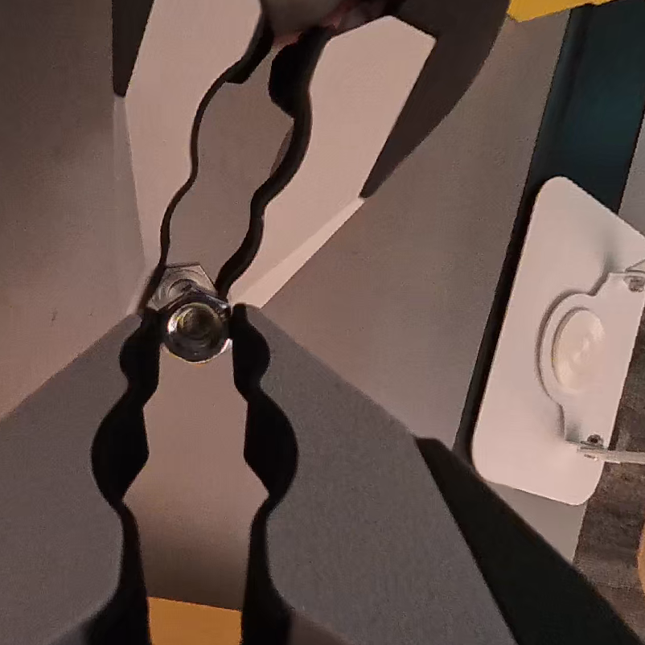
Depth reading at pixel <421, 290> in inches?
=> About 17.2 inches
Depth reading at pixel <484, 310> in inches?
=> About 18.8 inches
Depth reading at pixel <293, 508> in inches?
=> About 3.3 inches
Depth reading at pixel <375, 55> in inches?
=> About 6.6 inches
Depth reading at pixel <310, 292> in inches?
=> About 14.9 inches
Depth reading at pixel <515, 419> in inches?
=> About 19.7 inches
what depth is pixel <232, 437> at
Answer in inches.
=> About 13.7 inches
